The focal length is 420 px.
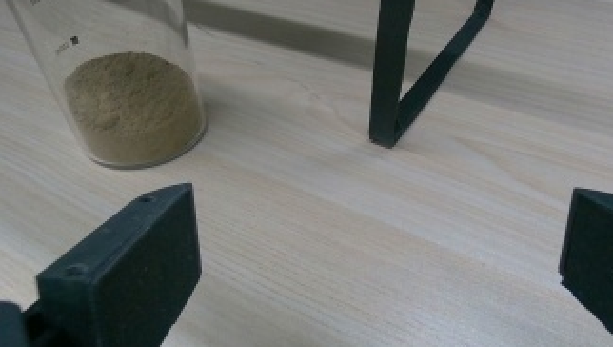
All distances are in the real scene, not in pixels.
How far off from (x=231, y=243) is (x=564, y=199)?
8.2cm

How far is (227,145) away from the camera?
11.8cm

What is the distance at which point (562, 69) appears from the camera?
0.15m

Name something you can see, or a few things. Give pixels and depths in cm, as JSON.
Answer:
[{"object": "jar", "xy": [103, 56], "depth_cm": 9.2}]

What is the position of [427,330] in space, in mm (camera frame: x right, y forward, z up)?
(22, 74, -29)

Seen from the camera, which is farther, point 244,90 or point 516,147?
point 244,90

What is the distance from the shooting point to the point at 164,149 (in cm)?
11.0

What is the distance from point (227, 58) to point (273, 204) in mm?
80

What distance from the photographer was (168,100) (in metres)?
0.10

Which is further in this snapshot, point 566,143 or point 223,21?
point 223,21

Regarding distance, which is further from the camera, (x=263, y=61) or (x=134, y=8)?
(x=263, y=61)

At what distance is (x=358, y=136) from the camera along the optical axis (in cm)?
12.0

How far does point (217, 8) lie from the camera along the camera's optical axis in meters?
0.20

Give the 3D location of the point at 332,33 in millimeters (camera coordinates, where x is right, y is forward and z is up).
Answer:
(11, 175, 59)

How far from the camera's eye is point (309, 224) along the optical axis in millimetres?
95

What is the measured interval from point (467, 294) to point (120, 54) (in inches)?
3.49

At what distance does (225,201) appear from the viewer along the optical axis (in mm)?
101

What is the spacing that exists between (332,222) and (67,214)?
0.199ft
